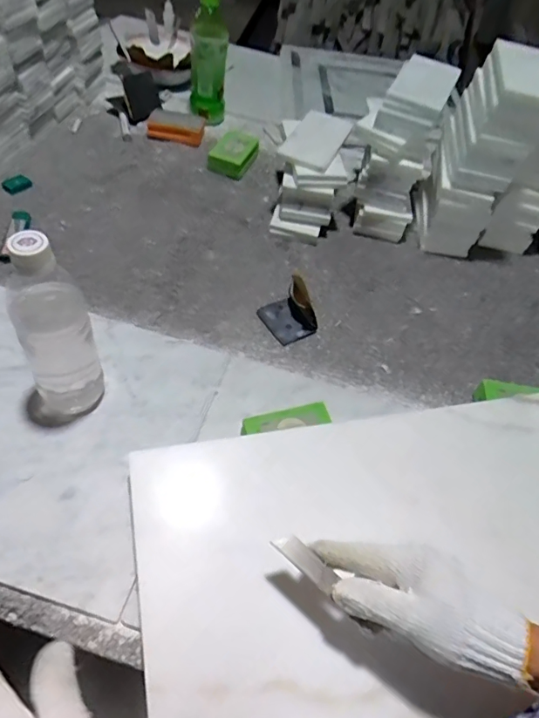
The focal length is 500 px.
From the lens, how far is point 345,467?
495mm

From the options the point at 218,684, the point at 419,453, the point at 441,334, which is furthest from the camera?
the point at 441,334

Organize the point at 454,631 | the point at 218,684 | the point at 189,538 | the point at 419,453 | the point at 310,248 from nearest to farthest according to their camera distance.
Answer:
1. the point at 454,631
2. the point at 218,684
3. the point at 189,538
4. the point at 419,453
5. the point at 310,248

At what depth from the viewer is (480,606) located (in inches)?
13.56

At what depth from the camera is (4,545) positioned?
0.441m

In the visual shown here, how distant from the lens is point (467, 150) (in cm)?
67.2

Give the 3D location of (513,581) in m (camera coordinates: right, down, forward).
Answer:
(0.224, 0.205, 0.455)

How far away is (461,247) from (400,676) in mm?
614

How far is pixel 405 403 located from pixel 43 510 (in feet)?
1.343

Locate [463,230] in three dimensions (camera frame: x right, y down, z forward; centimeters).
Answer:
(30.2, -20.0, 77.2)

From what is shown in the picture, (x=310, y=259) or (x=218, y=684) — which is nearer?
(x=218, y=684)

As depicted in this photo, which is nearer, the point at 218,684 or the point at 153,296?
the point at 218,684

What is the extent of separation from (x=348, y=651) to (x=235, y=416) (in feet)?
0.823

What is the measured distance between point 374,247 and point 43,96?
624 millimetres

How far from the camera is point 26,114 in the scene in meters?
0.823

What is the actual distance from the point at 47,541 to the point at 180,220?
0.504 meters

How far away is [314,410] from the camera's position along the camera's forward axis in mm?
530

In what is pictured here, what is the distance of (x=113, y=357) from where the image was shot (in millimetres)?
581

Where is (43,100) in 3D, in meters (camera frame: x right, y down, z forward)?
(-0.391, -0.447, 0.856)

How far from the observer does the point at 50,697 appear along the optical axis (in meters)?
0.315

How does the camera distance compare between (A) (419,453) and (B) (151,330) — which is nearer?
(A) (419,453)

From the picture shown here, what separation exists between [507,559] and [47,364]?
46.7 cm

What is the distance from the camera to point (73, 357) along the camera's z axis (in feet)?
1.525
